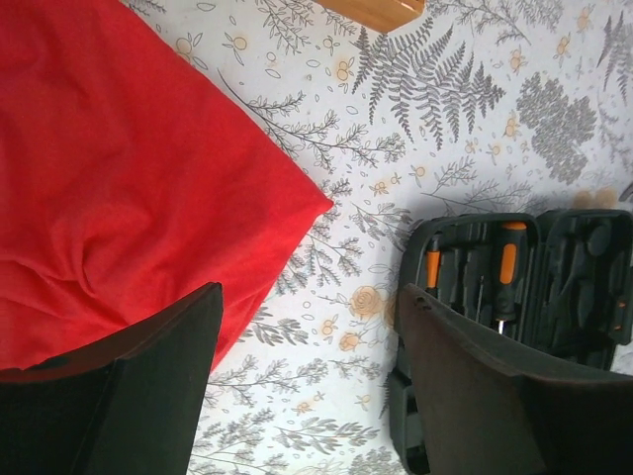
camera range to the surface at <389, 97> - 31 cm
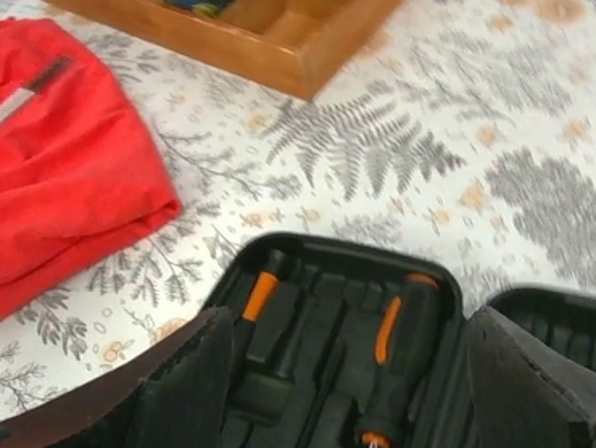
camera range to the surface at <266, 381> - 35 cm
